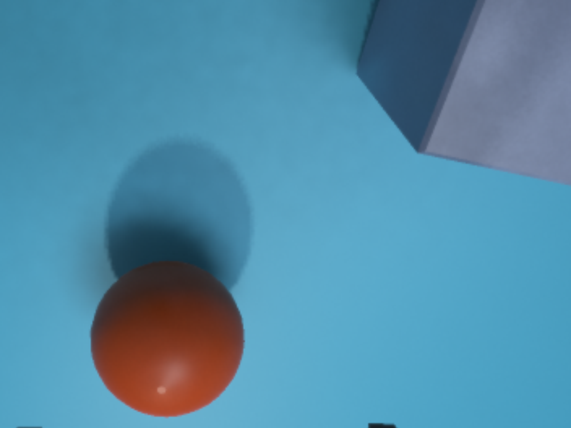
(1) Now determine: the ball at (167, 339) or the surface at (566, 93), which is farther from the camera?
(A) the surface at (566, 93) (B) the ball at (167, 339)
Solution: (B)
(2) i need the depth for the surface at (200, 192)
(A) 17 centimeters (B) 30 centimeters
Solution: (A)
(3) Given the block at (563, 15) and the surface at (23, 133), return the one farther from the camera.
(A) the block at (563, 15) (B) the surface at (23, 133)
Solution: (B)
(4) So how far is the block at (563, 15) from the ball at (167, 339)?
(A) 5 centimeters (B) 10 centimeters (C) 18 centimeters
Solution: (B)
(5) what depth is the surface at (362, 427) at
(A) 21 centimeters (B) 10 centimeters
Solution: (A)
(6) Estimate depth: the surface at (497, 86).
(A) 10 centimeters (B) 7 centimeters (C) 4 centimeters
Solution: (A)
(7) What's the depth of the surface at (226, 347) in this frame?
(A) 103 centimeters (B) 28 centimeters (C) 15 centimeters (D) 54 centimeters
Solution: (C)
